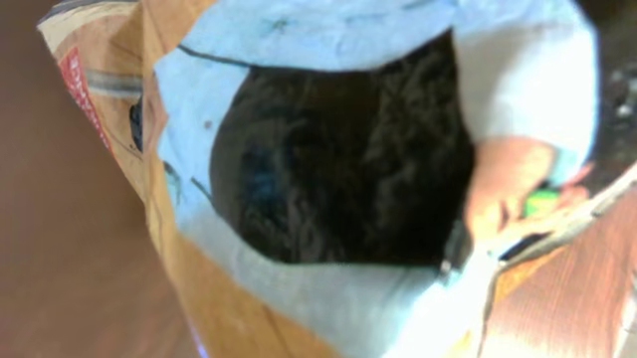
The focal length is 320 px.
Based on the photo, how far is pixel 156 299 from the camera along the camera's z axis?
0.909 feet

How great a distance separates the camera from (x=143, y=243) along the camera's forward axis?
279mm

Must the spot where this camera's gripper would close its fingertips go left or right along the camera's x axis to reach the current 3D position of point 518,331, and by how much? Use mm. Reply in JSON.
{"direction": "right", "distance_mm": 223}

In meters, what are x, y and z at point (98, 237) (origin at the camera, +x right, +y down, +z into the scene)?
(-0.185, 0.051, 0.273)

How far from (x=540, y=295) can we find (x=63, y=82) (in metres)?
0.532

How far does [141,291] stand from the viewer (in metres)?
0.275

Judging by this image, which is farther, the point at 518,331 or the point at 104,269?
the point at 518,331

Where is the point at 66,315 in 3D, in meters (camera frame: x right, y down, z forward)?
(-0.204, 0.113, 0.262)

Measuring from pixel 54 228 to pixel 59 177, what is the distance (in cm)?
4.3

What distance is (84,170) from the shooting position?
276 mm

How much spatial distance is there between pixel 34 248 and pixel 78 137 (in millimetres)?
97

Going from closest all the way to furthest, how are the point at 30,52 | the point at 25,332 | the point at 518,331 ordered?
the point at 25,332 → the point at 30,52 → the point at 518,331

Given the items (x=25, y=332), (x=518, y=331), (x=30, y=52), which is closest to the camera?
(x=25, y=332)

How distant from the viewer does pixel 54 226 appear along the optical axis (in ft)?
0.876

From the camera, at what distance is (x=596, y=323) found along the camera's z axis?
0.374m

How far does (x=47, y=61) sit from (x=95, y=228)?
0.153 meters

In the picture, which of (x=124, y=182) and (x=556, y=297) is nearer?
(x=124, y=182)

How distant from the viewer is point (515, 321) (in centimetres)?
35.3

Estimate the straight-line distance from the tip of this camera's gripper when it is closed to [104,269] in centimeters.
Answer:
25.5

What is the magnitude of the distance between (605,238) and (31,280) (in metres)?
0.599

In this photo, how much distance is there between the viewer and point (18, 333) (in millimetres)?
254

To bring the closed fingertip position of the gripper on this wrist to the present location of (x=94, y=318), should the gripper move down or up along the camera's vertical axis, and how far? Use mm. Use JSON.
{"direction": "down", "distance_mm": 82}

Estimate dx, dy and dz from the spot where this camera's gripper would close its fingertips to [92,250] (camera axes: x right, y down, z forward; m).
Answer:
(-0.189, 0.027, 0.176)

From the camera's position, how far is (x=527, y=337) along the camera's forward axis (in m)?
0.353

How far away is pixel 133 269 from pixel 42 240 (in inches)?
2.98

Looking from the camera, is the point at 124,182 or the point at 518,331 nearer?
the point at 124,182

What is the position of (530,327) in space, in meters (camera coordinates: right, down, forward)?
(0.240, 0.167, 0.356)
